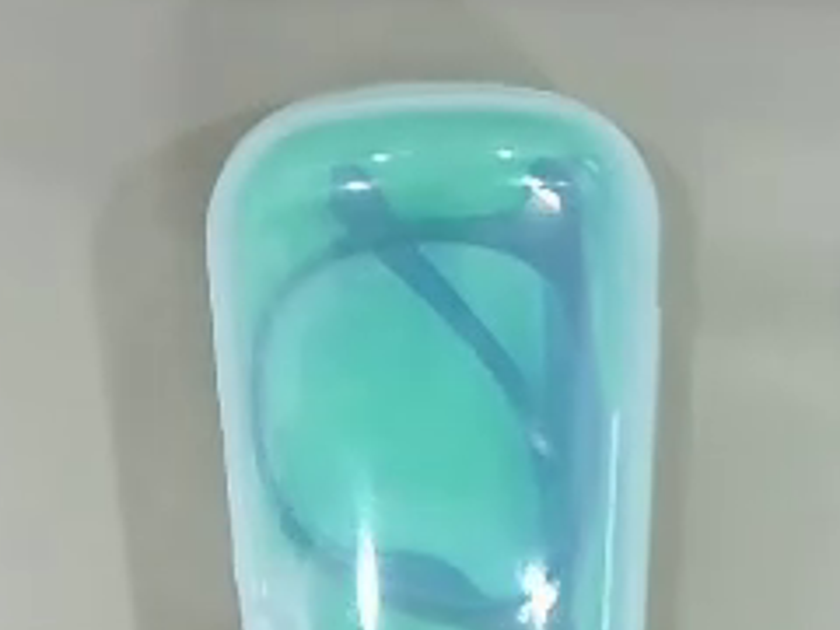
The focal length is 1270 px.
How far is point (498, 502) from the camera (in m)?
0.191
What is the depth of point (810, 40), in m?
0.186
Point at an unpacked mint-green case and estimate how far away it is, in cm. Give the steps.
Position in the image: (418, 519)
Endpoints: (236, 568), (645, 568)
Size in the image = 645 - 236 = 409 px
True size ≈ 6.7 cm
Depth = focal length * true size / size in the image = 1270 * 6.7 / 409 = 20.8 cm
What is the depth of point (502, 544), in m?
0.194
